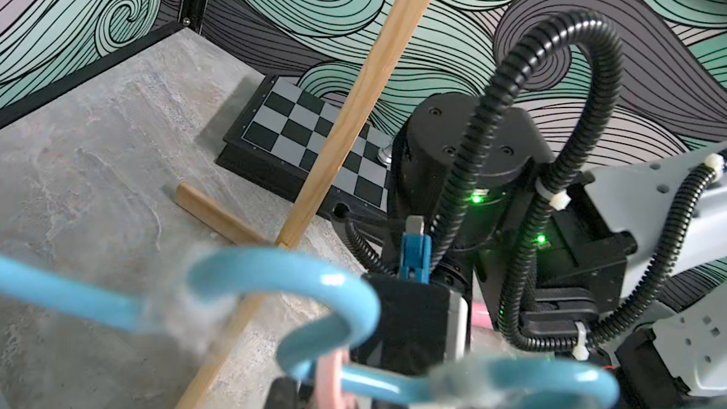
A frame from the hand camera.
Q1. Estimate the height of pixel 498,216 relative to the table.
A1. Its height is 11.1 in.

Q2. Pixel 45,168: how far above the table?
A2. Its height is 0.0 in.

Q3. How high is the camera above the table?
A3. The camera is at 16.0 in.

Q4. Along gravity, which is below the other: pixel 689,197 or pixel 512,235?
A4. Pixel 512,235 is lower.

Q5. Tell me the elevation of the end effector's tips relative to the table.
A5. The tips are 12.3 in up.

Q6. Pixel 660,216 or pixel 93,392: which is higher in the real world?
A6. Pixel 660,216 is higher.

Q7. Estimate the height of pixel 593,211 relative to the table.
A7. It's 11.1 in up.

